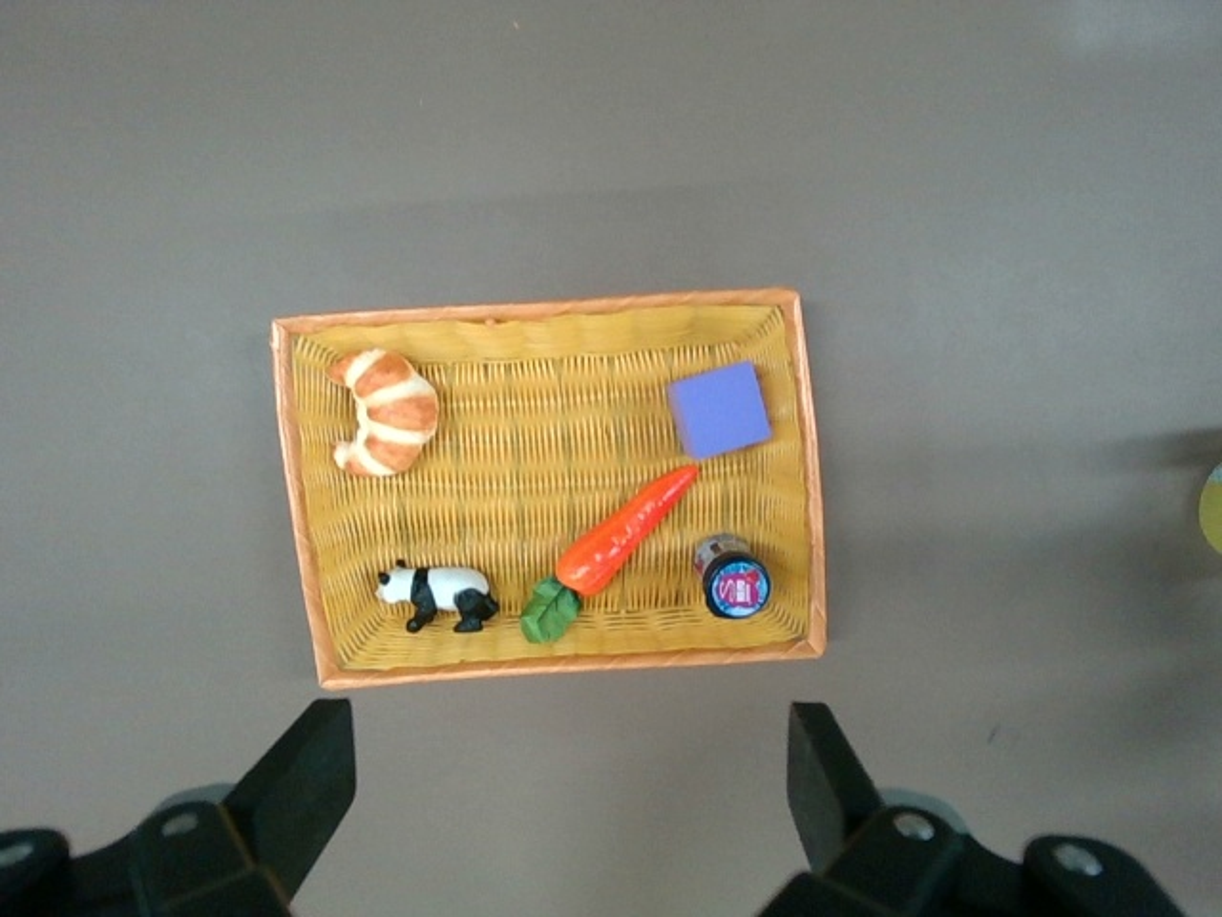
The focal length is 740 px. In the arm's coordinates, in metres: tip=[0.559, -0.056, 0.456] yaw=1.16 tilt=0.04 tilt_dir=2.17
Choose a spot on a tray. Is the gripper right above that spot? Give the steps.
Tray: pixel (552, 312)
Going straight down, the gripper lands at: (594, 512)
Gap right in the image ~ -0.027 m
Gap up in the image ~ 0.157 m
Image right, in the arm's axes = (cos(yaw), sin(yaw)) = (cos(1.16), sin(1.16)) = (0.399, 0.917)
Image up, in the arm's axes = (-sin(yaw), cos(yaw)) = (-0.917, 0.399)
Move = gap right * image right + gap up * image up = -0.027 * (0.399, 0.917) + 0.157 * (-0.917, 0.399) = (-0.155, 0.038) m
New position = tip + move = (0.559, -0.056) + (-0.155, 0.038) = (0.404, -0.018) m
Length of the move = sqrt((-0.155)**2 + 0.038**2) = 0.160 m
Lined up (within 0.02 m)? 0.160 >= 0.02, so no
